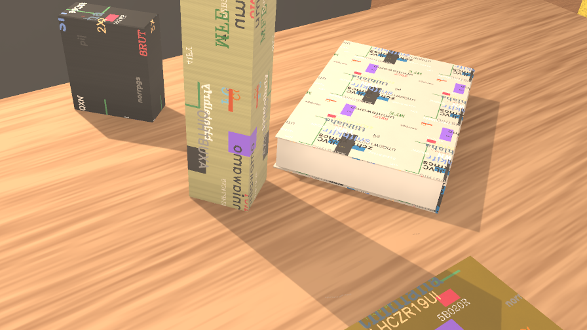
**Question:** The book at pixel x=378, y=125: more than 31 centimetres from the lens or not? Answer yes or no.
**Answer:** Yes.

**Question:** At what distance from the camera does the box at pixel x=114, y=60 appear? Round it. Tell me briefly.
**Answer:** It's about 48 centimetres away.

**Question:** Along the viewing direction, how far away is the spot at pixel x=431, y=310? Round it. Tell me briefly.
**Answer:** Estimated at 35 centimetres.

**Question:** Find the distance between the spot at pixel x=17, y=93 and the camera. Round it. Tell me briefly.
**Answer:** 79 centimetres, roughly.

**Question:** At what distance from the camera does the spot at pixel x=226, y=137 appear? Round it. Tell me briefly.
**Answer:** Depth: 39 centimetres.

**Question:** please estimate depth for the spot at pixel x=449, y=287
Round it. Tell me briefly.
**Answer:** 37 centimetres, roughly.

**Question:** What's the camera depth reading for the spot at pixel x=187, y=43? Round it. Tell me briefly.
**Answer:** I'd estimate 36 centimetres.

